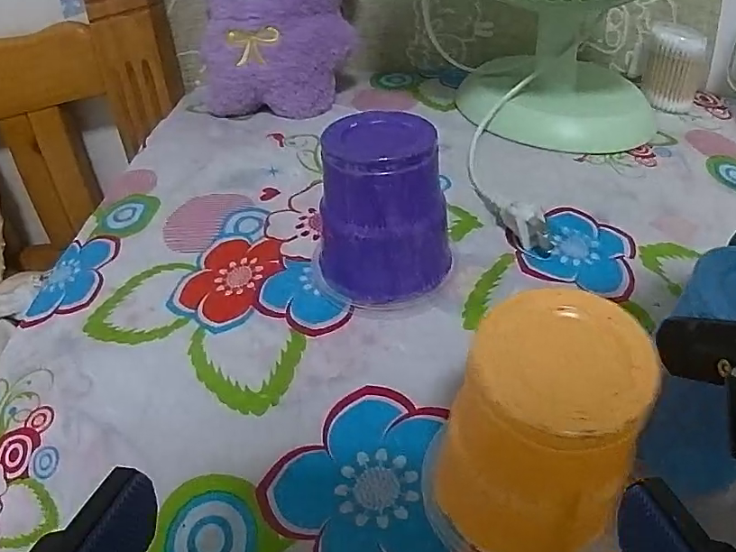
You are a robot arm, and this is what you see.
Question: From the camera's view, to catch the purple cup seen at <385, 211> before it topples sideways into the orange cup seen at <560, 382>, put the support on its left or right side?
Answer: right

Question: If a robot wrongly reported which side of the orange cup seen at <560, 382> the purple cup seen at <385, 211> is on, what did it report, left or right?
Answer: right

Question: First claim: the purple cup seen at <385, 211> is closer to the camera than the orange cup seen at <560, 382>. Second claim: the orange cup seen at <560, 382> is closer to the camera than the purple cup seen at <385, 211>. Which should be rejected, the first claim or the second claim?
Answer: the first claim

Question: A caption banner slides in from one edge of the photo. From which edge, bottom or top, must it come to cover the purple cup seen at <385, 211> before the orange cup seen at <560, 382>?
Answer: top

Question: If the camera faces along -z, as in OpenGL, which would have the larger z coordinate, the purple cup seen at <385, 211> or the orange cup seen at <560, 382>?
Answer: the orange cup

